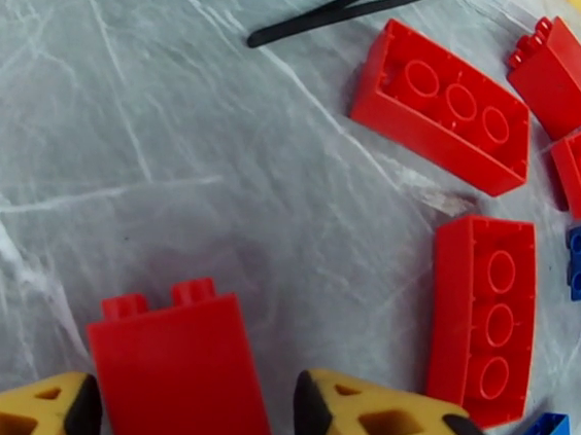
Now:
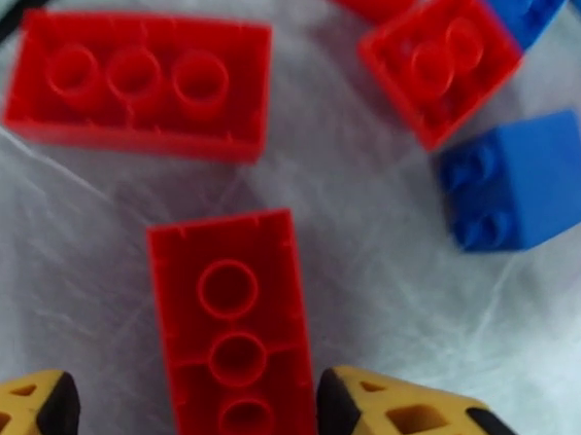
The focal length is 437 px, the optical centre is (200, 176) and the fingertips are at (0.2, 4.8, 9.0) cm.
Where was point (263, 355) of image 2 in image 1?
[511, 325]
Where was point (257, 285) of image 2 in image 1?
[514, 273]
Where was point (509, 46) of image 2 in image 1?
out of view
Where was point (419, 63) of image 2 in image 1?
out of view
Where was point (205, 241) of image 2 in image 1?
[494, 233]
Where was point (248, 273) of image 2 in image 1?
[511, 262]
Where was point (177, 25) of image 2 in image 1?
[485, 81]
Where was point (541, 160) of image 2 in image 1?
out of view
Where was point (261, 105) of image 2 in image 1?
[525, 157]
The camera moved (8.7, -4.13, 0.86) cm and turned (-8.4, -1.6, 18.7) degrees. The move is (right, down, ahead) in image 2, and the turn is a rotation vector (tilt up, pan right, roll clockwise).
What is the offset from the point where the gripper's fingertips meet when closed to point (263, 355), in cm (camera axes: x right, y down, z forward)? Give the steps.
In image 1: (511, 325)
Lens distortion: too large to triangulate
Estimated depth ~ 8.7 cm
Right of the camera ~ 1.4 cm
Down from the camera ~ 3.8 cm
Offset = (right, down, depth) - fingertips = (1.4, 3.8, 8.7) - (0.2, 4.8, 9.0) = (1.2, -1.0, -0.3) cm
Would closing now pinch that exact spot? maybe
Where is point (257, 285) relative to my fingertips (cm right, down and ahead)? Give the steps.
In image 1: (514, 273)
Lens distortion: too large to triangulate
Estimated depth ~ 9.2 cm
Right of the camera = (x - centre x) * depth / focal length = (257 - 200) * 9.2 / 437 = 1.2 cm
Down from the camera = (y - centre y) * depth / focal length = (285 - 176) * 9.2 / 437 = 2.3 cm
Offset = (right, down, depth) - fingertips = (1.2, 2.3, 9.2) - (0.2, 4.8, 9.0) = (1.0, -2.5, 0.2) cm
Would closing now pinch that exact spot? no
